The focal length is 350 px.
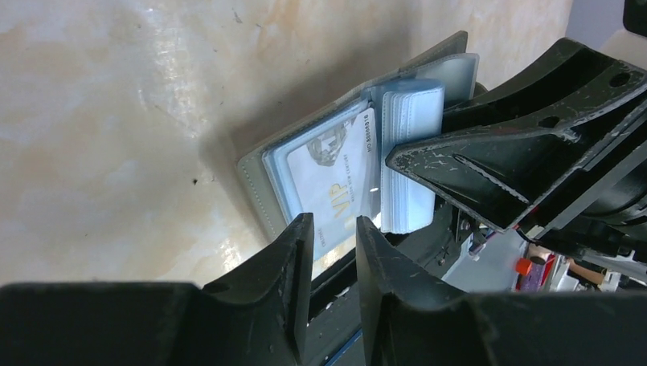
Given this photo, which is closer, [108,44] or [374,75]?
[108,44]

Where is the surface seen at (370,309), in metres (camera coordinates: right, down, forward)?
(0.013, 0.036, 0.098)

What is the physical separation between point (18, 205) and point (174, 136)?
58 millimetres

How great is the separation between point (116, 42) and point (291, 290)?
11.0 cm

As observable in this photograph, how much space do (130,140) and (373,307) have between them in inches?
4.50

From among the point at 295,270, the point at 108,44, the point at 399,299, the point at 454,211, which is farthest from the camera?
the point at 454,211

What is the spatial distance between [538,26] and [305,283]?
1.577ft

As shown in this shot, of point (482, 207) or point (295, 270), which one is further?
point (482, 207)

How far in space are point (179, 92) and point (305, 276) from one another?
9.3cm

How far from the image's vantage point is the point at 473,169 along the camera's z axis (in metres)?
0.184

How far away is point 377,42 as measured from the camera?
22.7 cm

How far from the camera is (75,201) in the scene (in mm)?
133

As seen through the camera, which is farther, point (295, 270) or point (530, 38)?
point (530, 38)

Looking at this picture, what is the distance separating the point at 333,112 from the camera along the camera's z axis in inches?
6.72

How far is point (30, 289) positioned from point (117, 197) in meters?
0.122

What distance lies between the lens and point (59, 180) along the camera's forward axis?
12.7 cm

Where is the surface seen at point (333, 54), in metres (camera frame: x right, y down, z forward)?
(0.006, -0.075, 0.202)

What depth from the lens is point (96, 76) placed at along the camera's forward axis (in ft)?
0.411

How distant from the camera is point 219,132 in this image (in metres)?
0.167

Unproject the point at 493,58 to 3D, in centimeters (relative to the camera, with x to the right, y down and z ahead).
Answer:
(18.2, -13.4, 36.3)

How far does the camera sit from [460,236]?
429mm

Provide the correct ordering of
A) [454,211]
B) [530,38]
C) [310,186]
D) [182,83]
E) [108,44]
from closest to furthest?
[108,44] → [182,83] → [310,186] → [454,211] → [530,38]

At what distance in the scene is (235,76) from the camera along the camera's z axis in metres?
0.163
